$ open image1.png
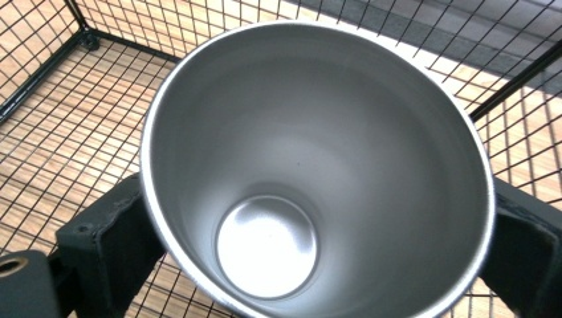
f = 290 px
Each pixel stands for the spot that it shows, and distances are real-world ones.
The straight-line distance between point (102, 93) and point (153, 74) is 4.2 centimetres.
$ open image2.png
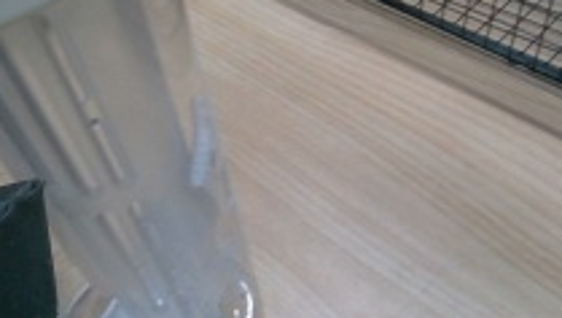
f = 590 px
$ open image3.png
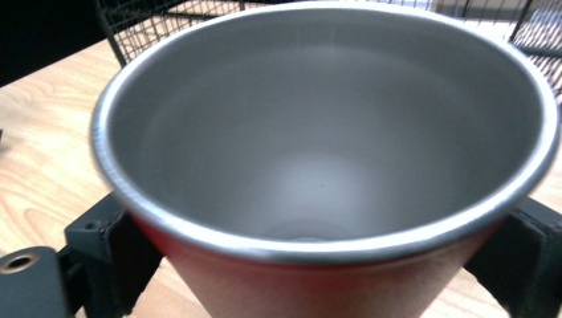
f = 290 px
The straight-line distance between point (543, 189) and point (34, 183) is 38.4 centimetres.
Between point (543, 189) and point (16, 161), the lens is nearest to point (543, 189).
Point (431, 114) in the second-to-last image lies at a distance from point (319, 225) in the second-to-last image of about 7.7 centimetres.
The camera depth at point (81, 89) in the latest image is 35.8 centimetres.
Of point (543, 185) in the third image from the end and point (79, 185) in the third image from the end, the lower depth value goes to point (79, 185) in the third image from the end.
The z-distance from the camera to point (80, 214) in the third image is 21.3 centimetres.
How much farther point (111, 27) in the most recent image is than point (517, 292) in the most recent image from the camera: 19.2 centimetres.
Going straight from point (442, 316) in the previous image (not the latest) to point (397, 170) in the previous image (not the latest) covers 6.7 centimetres.
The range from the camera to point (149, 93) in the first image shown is 23.7 centimetres.
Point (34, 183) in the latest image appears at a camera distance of 24.3 centimetres.
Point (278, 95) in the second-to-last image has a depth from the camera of 28.3 centimetres.
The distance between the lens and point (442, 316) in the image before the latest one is 19.6 centimetres.
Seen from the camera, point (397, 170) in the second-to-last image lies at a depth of 24.2 centimetres.
